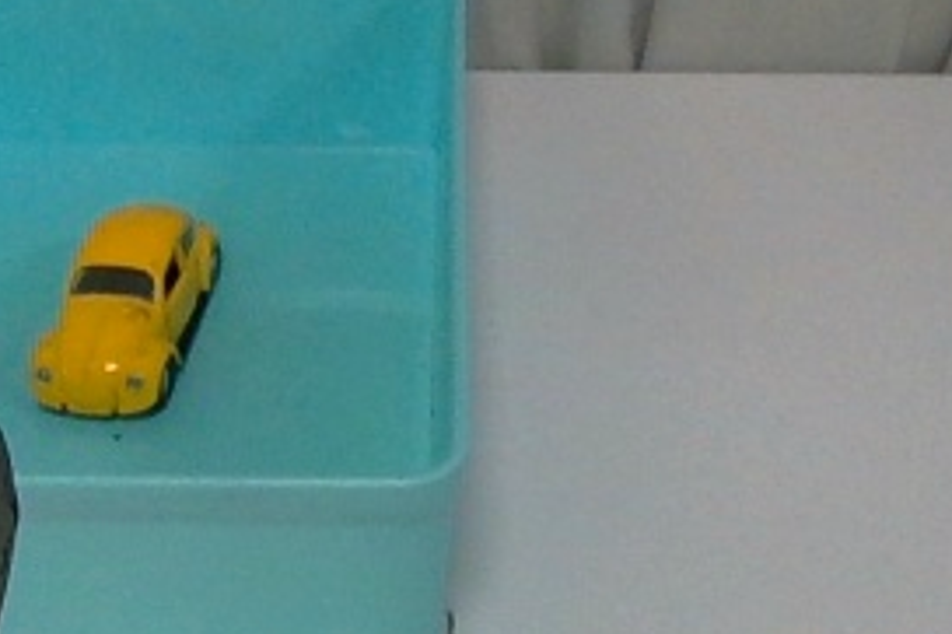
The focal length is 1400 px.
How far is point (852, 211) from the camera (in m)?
0.61
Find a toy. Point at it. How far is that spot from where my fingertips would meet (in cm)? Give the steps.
Where the fingertips would meet: pixel (551, 437), depth ≈ 10.2 cm
Toy: pixel (145, 264), depth ≈ 46.9 cm
Forward = object depth − fingertip depth = 46.9 − 10.2 = 36.7 cm
Right of the fingertips ≈ -10.4 cm
Down from the fingertips ≈ 1.9 cm
Total distance = √(forward² + right² + down²) = √(36.7² + (-10.4)² + 1.9²) = 38.2 cm
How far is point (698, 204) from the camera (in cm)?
61.4
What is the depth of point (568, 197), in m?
0.62
